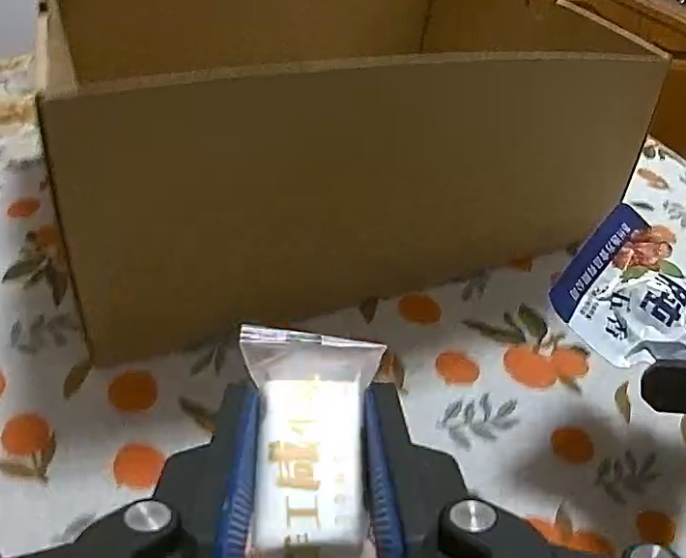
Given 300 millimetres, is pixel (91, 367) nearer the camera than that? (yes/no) Yes
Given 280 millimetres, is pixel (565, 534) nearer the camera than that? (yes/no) Yes
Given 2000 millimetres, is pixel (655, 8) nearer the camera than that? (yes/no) Yes
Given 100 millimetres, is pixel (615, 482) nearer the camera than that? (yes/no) No
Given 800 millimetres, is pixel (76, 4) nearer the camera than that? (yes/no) Yes
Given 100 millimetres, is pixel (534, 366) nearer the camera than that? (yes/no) No
